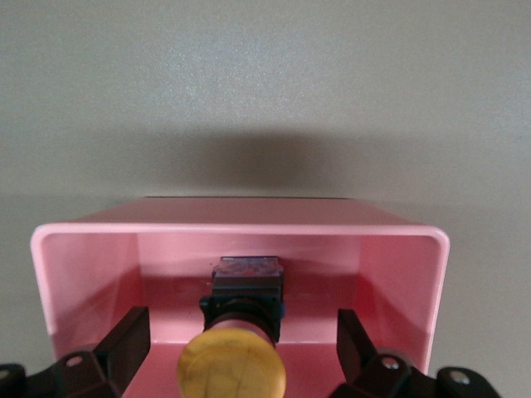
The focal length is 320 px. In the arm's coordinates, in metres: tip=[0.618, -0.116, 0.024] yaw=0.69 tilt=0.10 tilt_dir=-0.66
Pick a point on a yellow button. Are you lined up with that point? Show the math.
Yellow button: at (232, 368)
Going straight down, the gripper lands at: (247, 293)
Gap right in the picture ~ -0.003 m
Gap up in the picture ~ 0.015 m, ignoring height (the point only appears below the landing spot because of the viewpoint)
Picture right, in the arm's axes = (cos(yaw), sin(yaw)) = (cos(0.69), sin(0.69)) = (0.771, 0.637)
Picture up, in the arm's axes = (-sin(yaw), cos(yaw)) = (-0.637, 0.771)
Move = gap right * picture right + gap up * picture up = -0.003 * (0.771, 0.637) + 0.015 * (-0.637, 0.771) = (-0.012, 0.010) m
Target = tip + move = (0.618, -0.116) + (-0.012, 0.010) = (0.606, -0.106) m
Length of the move = sqrt((-0.012)**2 + 0.010**2) = 0.016 m
Lined up (within 0.02 m)? 0.016 < 0.02, so yes
